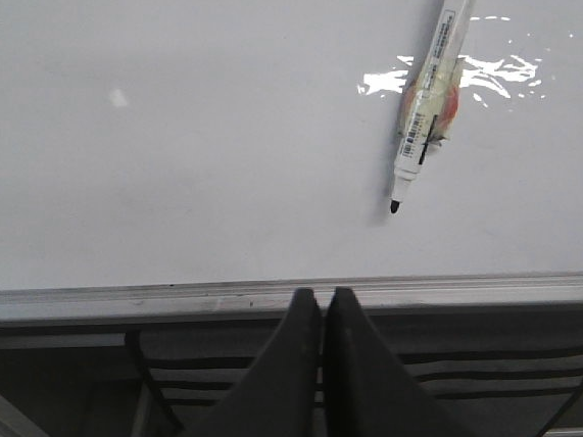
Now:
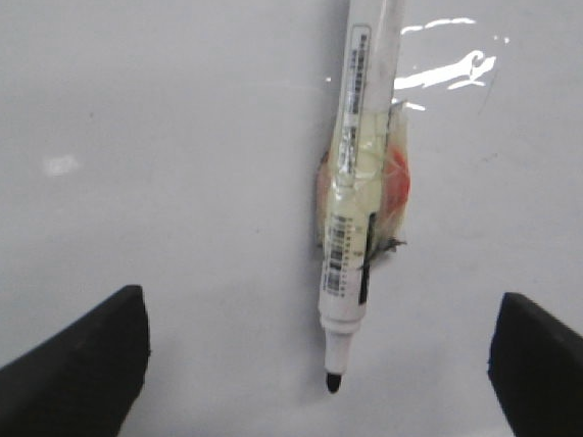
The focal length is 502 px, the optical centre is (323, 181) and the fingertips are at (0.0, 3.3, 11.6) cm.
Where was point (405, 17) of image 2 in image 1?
[474, 11]
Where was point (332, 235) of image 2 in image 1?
[411, 123]
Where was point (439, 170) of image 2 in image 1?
[475, 104]
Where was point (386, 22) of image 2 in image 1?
[464, 11]
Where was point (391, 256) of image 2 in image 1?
[437, 149]
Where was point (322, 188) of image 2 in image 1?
[408, 99]
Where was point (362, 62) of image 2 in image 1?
[447, 31]
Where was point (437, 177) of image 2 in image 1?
[473, 108]
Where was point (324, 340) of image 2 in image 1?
[392, 184]
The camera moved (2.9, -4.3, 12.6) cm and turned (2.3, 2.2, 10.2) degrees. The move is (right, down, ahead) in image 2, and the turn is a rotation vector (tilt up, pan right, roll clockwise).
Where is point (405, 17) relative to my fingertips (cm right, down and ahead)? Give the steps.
In image 1: (474, 11)
Lens distortion: small, but the parallax is too slight for a reliable depth
Depth by eye ≈ 16.1 cm
Right of the camera = (x − centre x) × depth / focal length = (405 − 323) × 16.1 / 502 = 2.6 cm
Down from the camera = (y − centre y) × depth / focal length = (17 − 181) × 16.1 / 502 = -5.3 cm
Offset = (right, down, depth) − fingertips = (2.6, -5.3, 16.1) − (0.0, 3.3, 11.6) = (2.6, -8.6, 4.5) cm
Is that point where the fingertips would close? no
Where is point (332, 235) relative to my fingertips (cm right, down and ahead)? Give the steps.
In image 1: (411, 123)
Lens distortion: small
With the camera's turn undone = (411, 123) rotated by (-2.3, -2.2, -10.2) degrees = (381, 131)
Disparity in y = 131 − 235 = -104 px
Pixels from centre = 131 − 181 = -50 px
Depth = (focal length × move down − pixels from centre × move ahead) / disparity = (502 × (-4.3) − (-50) × 12.6) / (-104) = (-2158.6 − (-630)) / (-104) = -1528.6 / (-104) = 14.7 cm
Right of the camera = (x − centre x) × depth / focal length = (332 − 323) × 14.7 / 502 = 0.3 cm
Down from the camera = (y − centre y) × depth / focal length = (235 − 181) × 14.7 / 502 = 1.6 cm
Offset = (right, down, depth) − fingertips = (0.3, 1.6, 14.7) − (0.0, 3.3, 11.6) = (0.3, -1.7, 3.1) cm
Is that point where the fingertips would close? no
